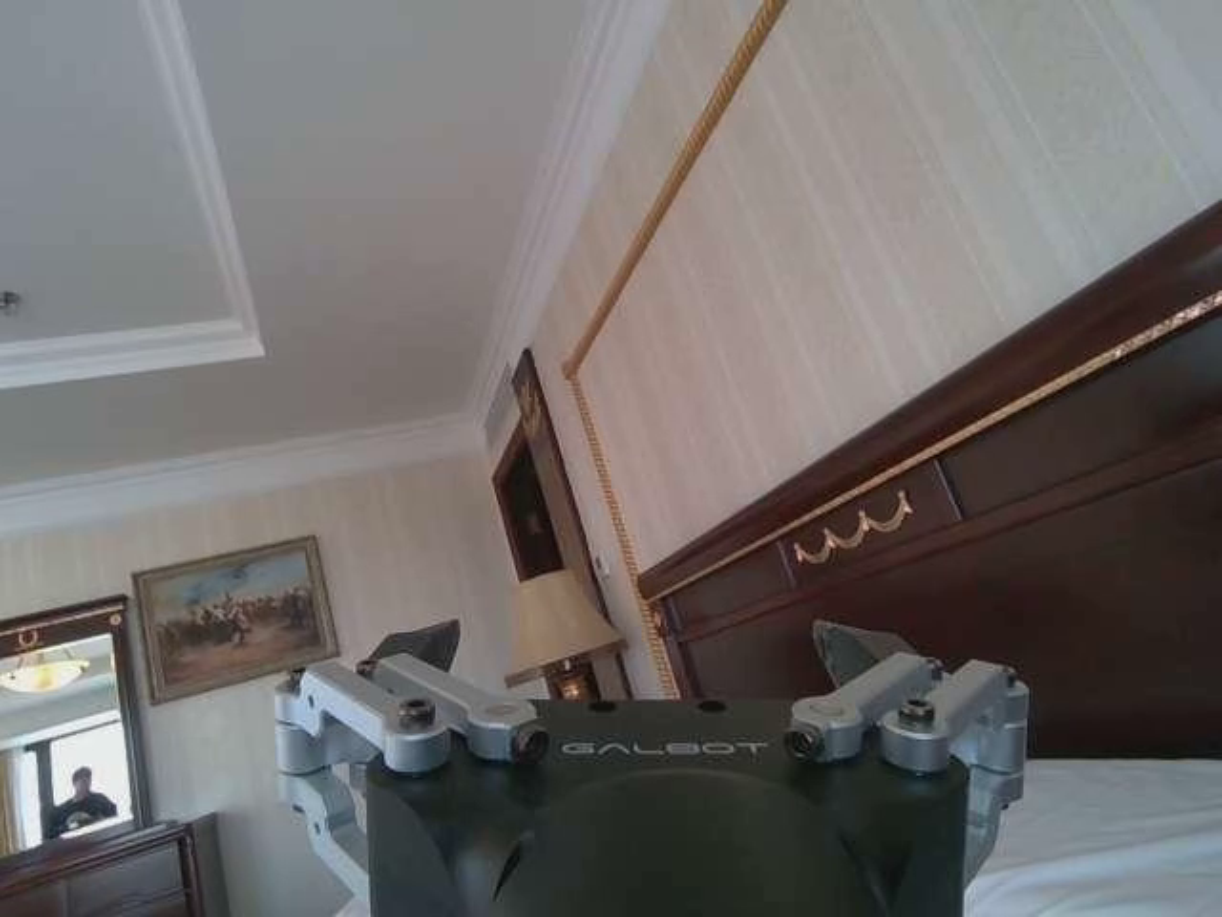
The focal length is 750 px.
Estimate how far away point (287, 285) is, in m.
2.619
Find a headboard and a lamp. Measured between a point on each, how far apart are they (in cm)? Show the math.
Headboard: pixel (993, 516), depth ≈ 107.2 cm
Lamp: pixel (558, 627), depth ≈ 250.3 cm
Offset in the image plane ≈ 85.3 cm
Depth offset = 250.3 - 107.2 = 143.1 cm
Distance = sqrt(offset in the image plane^2 + depth offset^2) = sqrt(85.3^2 + 143.1^2) = 166.6 cm
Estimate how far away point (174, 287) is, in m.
2.632
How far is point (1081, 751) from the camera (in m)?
1.012
